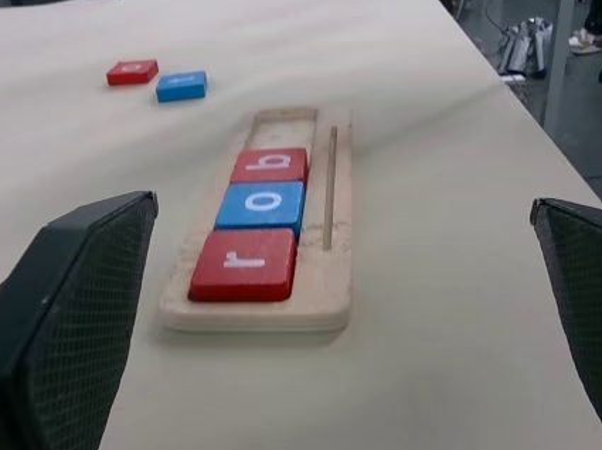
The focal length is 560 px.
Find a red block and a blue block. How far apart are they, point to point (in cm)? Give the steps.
Red block: pixel (244, 265), depth ~ 17.5 cm
Blue block: pixel (254, 205), depth ~ 20.6 cm
Offset in the image plane ~ 1.7 cm
Depth offset = 20.6 - 17.5 = 3.1 cm
Distance = sqrt(offset in the image plane**2 + depth offset**2) = sqrt(1.7**2 + 3.1**2) = 3.5 cm
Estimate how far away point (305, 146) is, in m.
0.27
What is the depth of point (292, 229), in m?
0.19
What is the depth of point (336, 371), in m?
0.15
